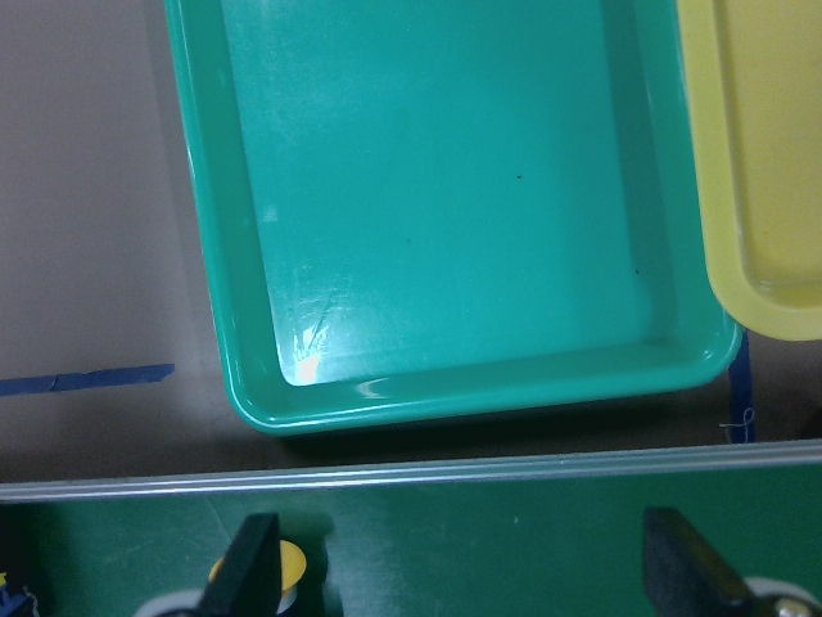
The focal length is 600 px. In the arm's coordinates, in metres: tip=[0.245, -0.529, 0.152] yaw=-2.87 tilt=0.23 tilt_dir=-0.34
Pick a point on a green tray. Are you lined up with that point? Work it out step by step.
Green tray: pixel (446, 189)
Where the gripper would land: (493, 424)
Gap right in the picture ≈ -0.020 m
Gap up in the picture ≈ 0.122 m
Picture right, in the arm's axes = (cos(yaw), sin(yaw)) = (cos(-2.87), sin(-2.87)) = (-0.963, -0.268)
Picture up, in the arm's axes = (-sin(yaw), cos(yaw)) = (0.268, -0.963)
Move = gap right · picture right + gap up · picture up = -0.020 · (-0.963, -0.268) + 0.122 · (0.268, -0.963) = (0.052, -0.112) m
Target = tip + move = (0.245, -0.529) + (0.052, -0.112) = (0.297, -0.641) m
Length of the move = √(0.052² + (-0.112)²) = 0.123 m
Lined up (within 0.02 m)? 0.123 ≥ 0.02, so no
